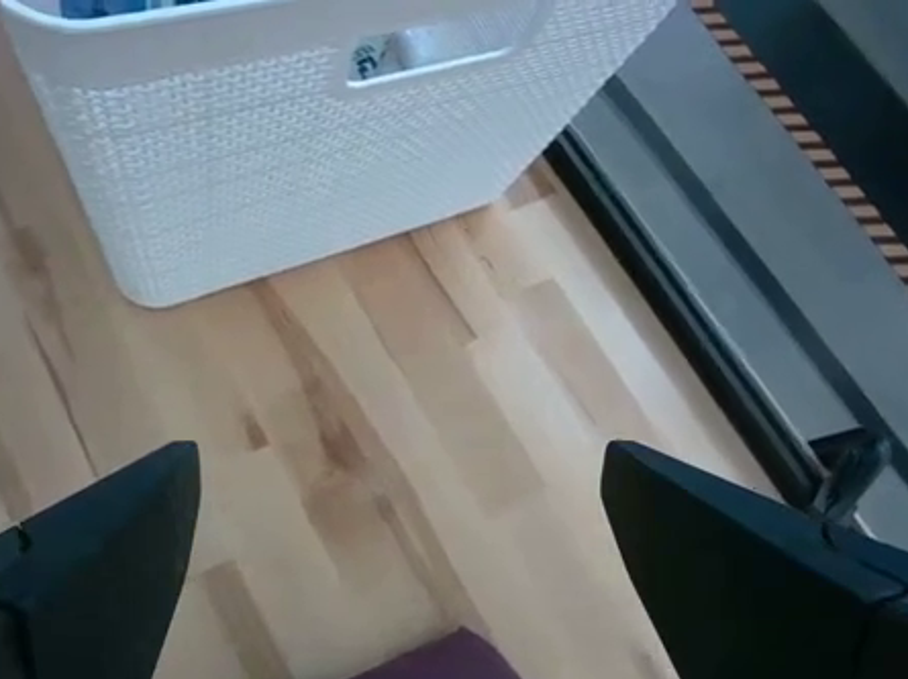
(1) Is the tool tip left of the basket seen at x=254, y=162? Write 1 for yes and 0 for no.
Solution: 0
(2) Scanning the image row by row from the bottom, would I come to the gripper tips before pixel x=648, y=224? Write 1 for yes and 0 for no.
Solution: 1
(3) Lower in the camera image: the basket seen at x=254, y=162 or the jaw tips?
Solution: the jaw tips
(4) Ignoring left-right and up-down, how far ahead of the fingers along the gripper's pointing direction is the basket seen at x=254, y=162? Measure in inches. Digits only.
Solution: 7.2
